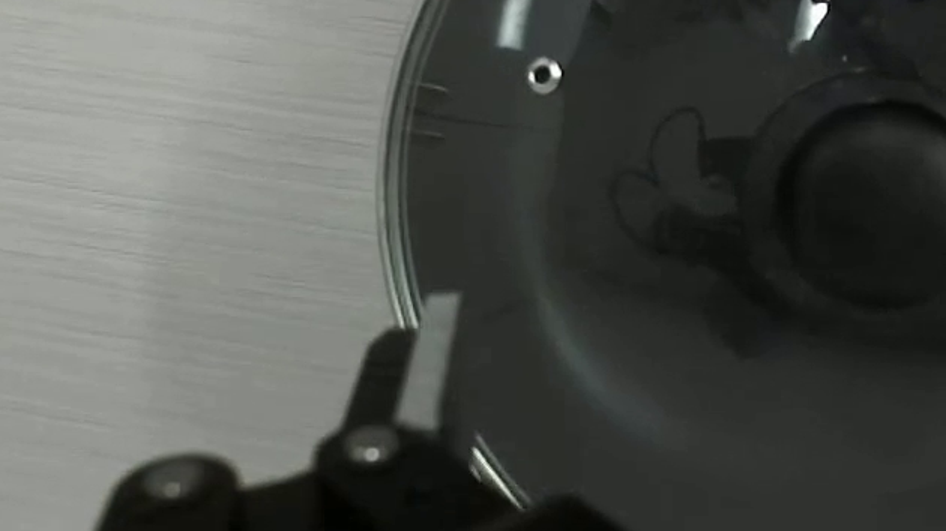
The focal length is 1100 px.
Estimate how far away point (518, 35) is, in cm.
31.0
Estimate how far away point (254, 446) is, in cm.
42.7
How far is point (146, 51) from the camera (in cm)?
42.4
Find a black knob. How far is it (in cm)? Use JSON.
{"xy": [888, 188], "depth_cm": 23.4}
